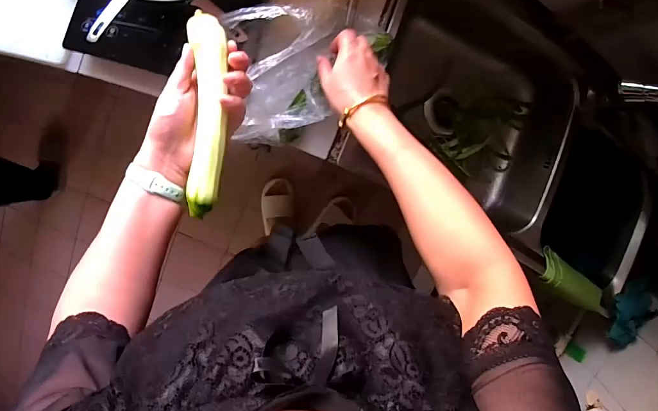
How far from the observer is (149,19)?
1.659ft

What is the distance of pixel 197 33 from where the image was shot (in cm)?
36.8

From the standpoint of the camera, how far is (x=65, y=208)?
132.6cm

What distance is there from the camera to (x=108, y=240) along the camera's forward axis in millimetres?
339

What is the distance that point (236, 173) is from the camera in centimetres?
132.4

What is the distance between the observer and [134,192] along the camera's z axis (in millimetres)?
352

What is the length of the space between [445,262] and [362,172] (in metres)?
0.300

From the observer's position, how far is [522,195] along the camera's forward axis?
0.738 metres

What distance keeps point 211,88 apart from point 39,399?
12.43 inches

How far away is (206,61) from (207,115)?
59 mm

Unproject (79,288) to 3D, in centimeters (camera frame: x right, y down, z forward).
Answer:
(-24.5, 8.1, 32.7)

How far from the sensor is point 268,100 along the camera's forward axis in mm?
588

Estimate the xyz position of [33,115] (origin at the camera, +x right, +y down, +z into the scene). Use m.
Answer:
(-1.067, -0.378, 1.137)

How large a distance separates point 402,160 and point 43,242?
1.607m

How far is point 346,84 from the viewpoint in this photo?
466 mm

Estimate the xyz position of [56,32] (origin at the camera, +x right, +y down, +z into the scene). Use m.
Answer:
(-0.428, -0.312, 0.499)
